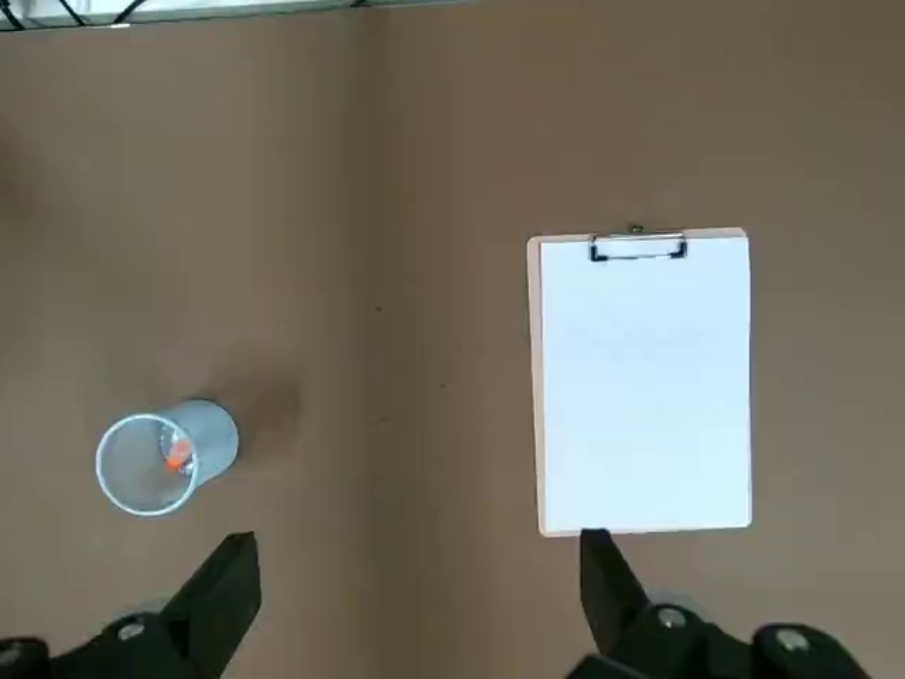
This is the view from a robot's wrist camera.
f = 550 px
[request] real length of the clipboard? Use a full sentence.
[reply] End to end, the clipboard spans about 316 mm.
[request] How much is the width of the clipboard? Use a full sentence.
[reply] Edge to edge, the clipboard spans 223 mm.
